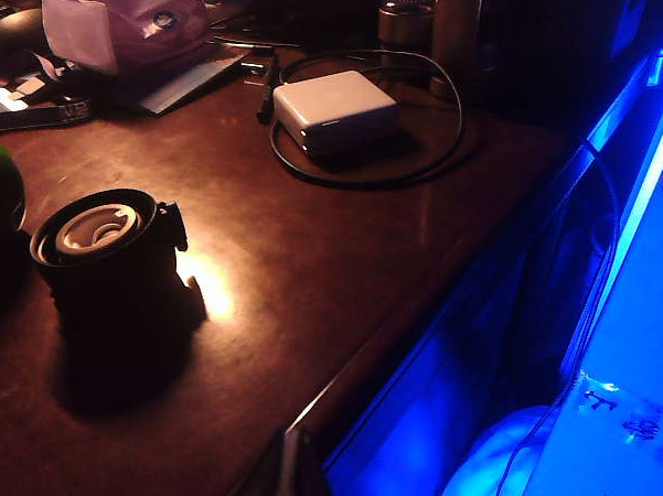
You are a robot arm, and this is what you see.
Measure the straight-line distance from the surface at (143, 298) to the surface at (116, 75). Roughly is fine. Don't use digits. Thirty-two centimetres.
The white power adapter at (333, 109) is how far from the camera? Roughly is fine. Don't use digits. Thirty-seven centimetres.
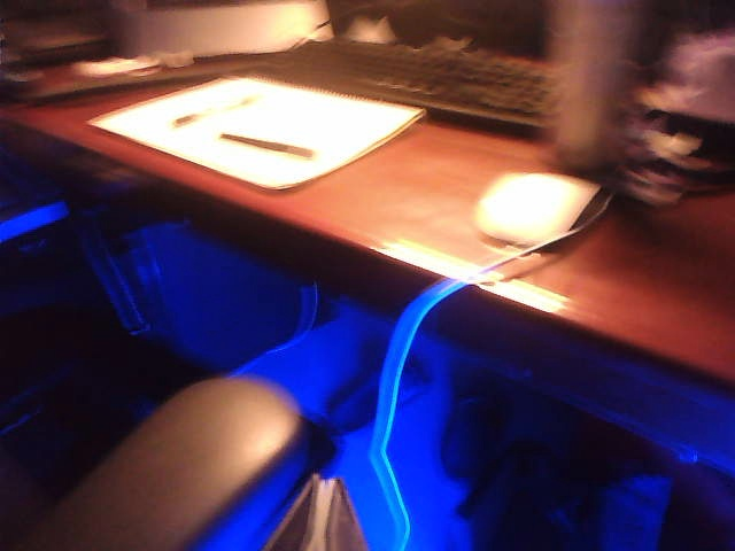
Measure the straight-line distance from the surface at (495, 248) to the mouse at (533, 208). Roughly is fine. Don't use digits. Five centimetres.
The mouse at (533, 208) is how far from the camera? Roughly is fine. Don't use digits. Forty centimetres.
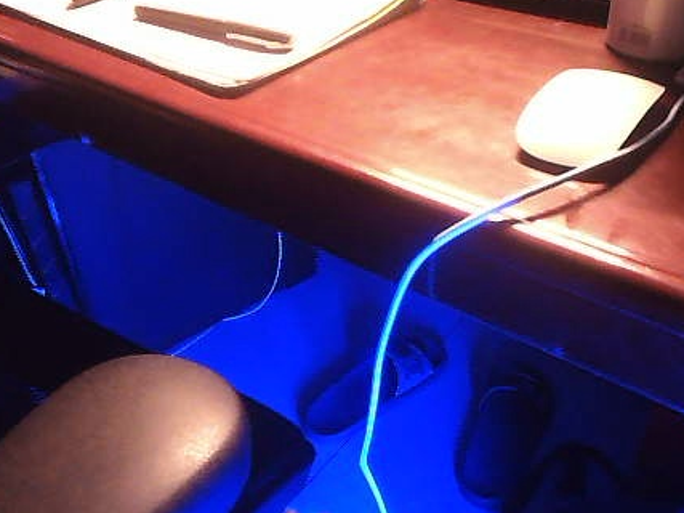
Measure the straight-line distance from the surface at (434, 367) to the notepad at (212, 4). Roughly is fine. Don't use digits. Eighty-four centimetres.
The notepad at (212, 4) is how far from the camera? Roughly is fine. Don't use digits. Fifty-seven centimetres.
